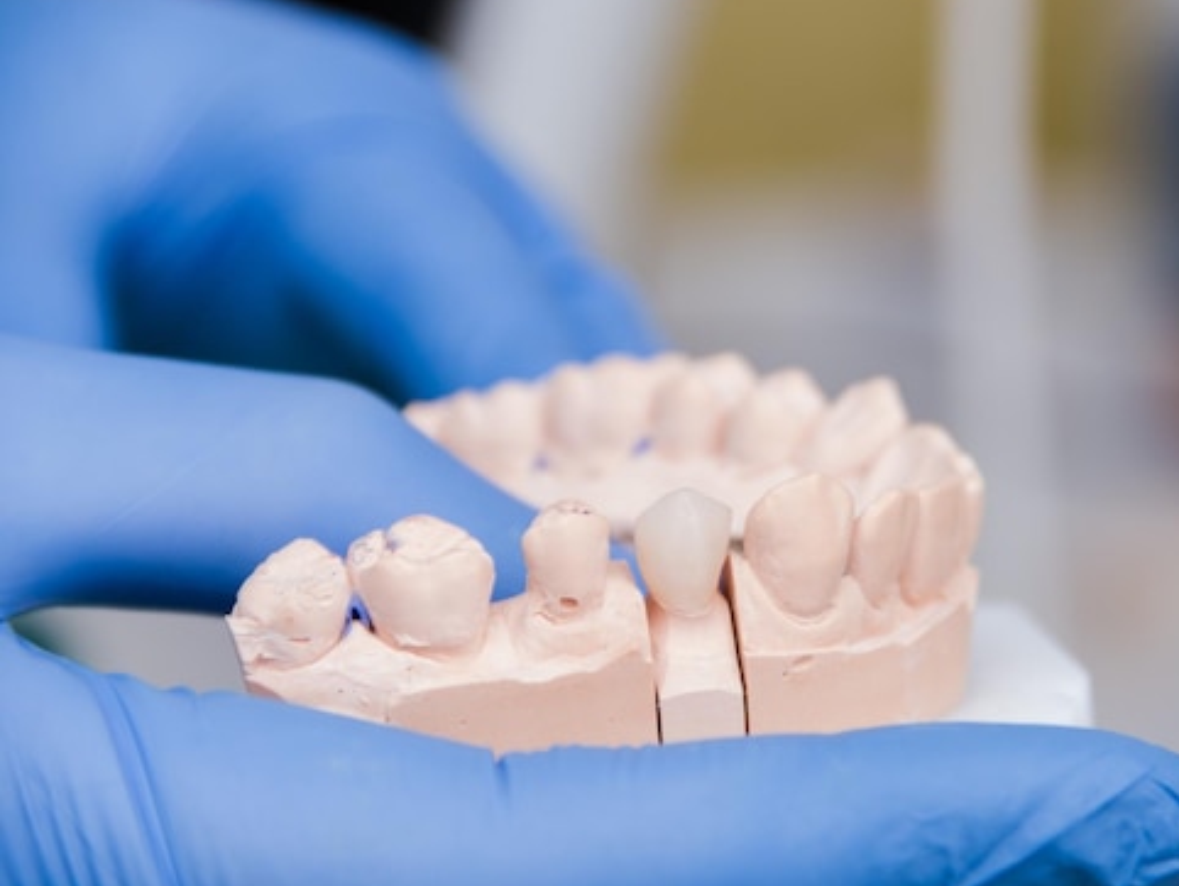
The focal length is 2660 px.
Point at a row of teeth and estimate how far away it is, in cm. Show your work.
Position in the image: (576, 564)
Endpoints: (231, 615), (972, 527)
Span in the image = √((972 - 231)² + (615 - 527)²) = 746 px
True span ≈ 5.2 cm
Depth = focal length × true span / span in the image = 2660 × 5.2 / 746 = 18.5 cm
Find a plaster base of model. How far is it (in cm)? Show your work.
Position in the image: (458, 642)
Endpoints: (228, 617), (649, 652)
Span in the image = √((649 - 228)² + (652 - 617)²) = 422 px
True span ≈ 2.9 cm
Depth = focal length × true span / span in the image = 2660 × 2.9 / 422 = 18.3 cm
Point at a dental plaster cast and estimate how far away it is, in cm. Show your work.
Position in the image: (715, 539)
Endpoints: (231, 620), (979, 517)
Span in the image = √((979 - 231)² + (620 - 517)²) = 755 px
True span ≈ 5.4 cm
Depth = focal length × true span / span in the image = 2660 × 5.4 / 755 = 19.0 cm
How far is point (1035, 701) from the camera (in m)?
0.202
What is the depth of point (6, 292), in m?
0.234
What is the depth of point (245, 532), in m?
0.197
